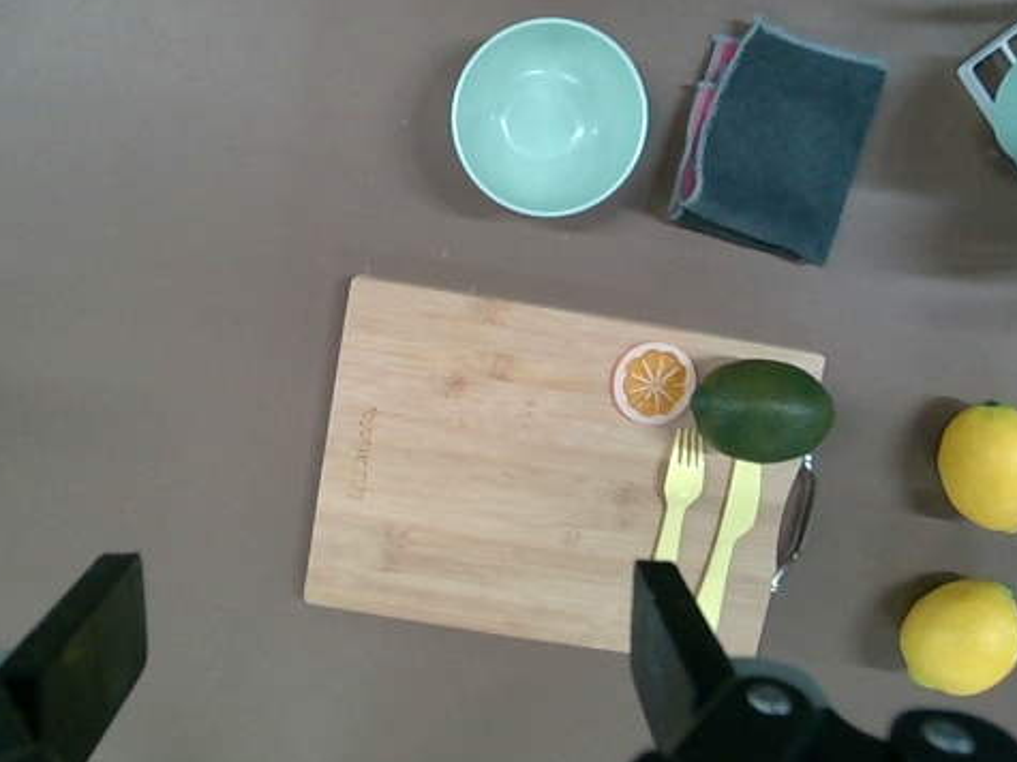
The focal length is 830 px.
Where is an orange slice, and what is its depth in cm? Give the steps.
Location: (651, 379)
Edge pixels: (613, 384), (694, 384)
Apparent size = 694 - 613 = 81 px
Real size ≈ 5.5 cm
Distance from the camera = focal length × real size / apparent size = 830 × 5.5 / 81 = 56.4 cm
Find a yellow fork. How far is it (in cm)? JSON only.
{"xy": [686, 476], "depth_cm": 56.7}
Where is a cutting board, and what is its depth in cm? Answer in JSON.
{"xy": [491, 499], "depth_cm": 57.9}
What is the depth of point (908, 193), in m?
0.566
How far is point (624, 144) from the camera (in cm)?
52.1
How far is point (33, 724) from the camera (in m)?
0.112
